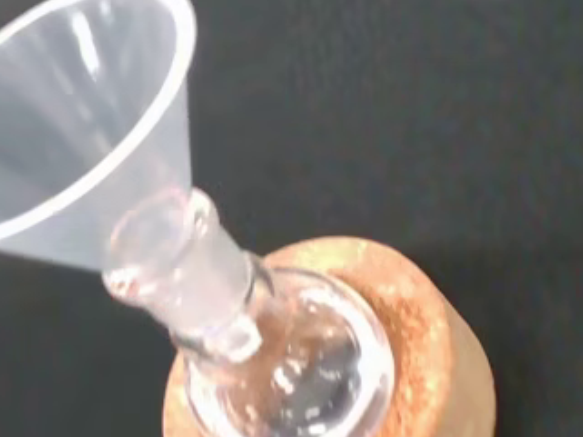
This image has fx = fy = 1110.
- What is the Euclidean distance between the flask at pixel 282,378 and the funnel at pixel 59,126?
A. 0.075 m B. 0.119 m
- A
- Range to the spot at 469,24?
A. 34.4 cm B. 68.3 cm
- A
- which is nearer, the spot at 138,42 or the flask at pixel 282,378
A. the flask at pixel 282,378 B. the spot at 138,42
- B
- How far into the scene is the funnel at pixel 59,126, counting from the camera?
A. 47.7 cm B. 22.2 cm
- B
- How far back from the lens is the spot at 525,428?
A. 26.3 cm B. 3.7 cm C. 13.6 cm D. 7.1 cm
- A
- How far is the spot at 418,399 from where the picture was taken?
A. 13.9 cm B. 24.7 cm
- B
